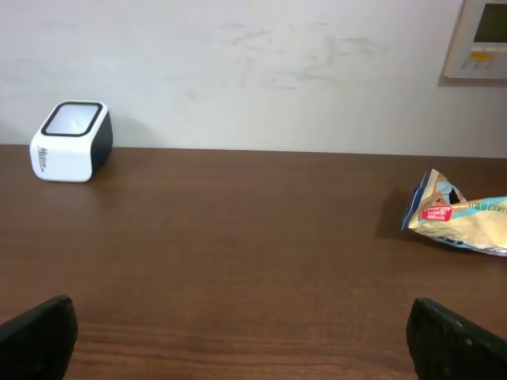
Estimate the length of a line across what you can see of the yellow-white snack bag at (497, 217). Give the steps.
True size ~ 6.3 cm
Edges: (489, 253), (502, 196)
Size in the image = sqrt((502 - 489)**2 + (253 - 196)**2) = 58 px
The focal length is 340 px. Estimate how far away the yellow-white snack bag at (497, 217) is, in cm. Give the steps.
Depth = focal length * true size / size in the image = 340 * 6.3 / 58 = 36.9 cm
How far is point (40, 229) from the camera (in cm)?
40.9
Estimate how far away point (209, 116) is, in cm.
60.9
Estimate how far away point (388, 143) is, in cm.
62.8
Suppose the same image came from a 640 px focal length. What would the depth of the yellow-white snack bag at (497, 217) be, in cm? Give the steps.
Depth = focal length * true size / size in the image = 640 * 6.3 / 58 = 69.5 cm
